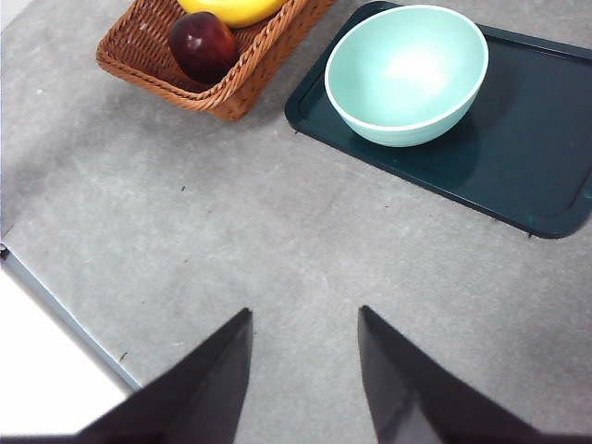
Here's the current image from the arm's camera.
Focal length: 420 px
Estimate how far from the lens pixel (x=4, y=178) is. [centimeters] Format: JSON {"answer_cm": 48.6}
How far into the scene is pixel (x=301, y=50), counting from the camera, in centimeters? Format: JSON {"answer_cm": 43.8}
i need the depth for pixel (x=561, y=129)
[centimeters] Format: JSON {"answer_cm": 31.8}
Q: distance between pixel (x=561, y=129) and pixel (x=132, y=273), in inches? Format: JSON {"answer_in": 14.7}
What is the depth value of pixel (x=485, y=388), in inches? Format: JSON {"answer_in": 10.4}
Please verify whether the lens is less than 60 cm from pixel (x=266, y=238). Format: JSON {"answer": true}
